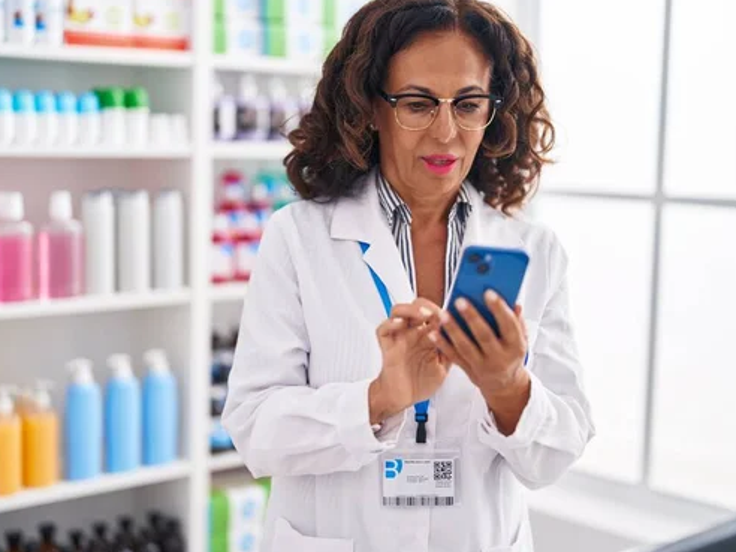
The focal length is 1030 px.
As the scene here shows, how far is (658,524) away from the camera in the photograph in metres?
2.69

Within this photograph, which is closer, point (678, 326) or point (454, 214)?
point (454, 214)

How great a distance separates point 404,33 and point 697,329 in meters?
1.55

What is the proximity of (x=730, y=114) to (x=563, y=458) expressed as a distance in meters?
1.49

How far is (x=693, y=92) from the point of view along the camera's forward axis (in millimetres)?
2677

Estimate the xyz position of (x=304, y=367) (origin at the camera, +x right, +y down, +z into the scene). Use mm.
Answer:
(-91, 131, 1481)

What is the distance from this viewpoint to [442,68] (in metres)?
1.42

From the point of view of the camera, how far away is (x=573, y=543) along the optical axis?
8.99 ft

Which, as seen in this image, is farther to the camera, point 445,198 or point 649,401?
point 649,401

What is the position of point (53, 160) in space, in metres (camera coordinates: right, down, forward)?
(-0.88, -0.32, 2.89)

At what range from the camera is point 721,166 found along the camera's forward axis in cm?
264

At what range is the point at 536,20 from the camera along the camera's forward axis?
313 cm

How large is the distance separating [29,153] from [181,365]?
758 mm

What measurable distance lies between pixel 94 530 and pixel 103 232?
2.74 ft

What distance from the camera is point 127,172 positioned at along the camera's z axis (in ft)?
9.95

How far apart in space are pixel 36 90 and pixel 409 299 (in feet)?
5.75

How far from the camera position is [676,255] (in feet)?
8.86

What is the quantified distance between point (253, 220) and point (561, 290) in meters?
1.61

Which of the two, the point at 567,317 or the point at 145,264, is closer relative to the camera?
the point at 567,317

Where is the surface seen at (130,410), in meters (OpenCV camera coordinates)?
(-0.64, 0.36, 2.80)

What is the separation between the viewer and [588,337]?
300cm
